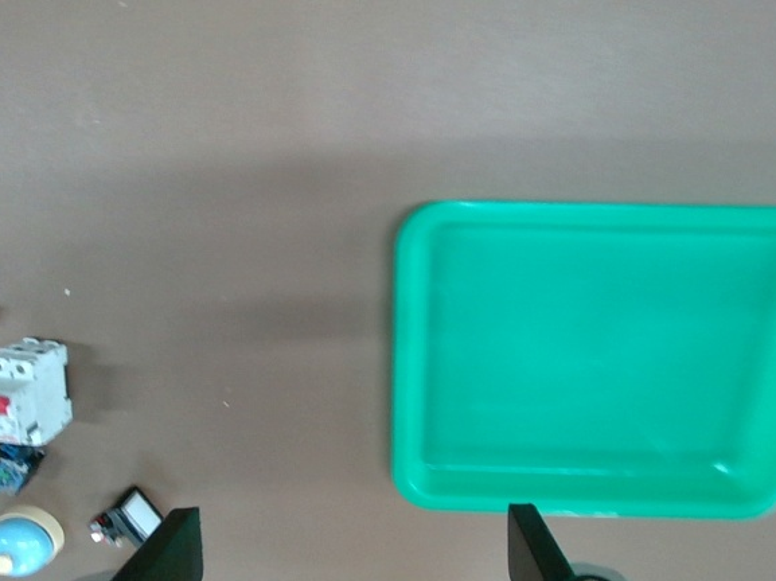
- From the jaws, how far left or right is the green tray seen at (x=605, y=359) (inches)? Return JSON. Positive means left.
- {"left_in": -7.5}
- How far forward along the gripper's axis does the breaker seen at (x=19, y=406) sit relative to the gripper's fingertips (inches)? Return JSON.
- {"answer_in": 9.0}
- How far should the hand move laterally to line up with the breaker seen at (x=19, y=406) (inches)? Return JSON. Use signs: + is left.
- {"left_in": 10.5}
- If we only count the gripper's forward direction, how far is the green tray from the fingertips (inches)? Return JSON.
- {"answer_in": 10.3}
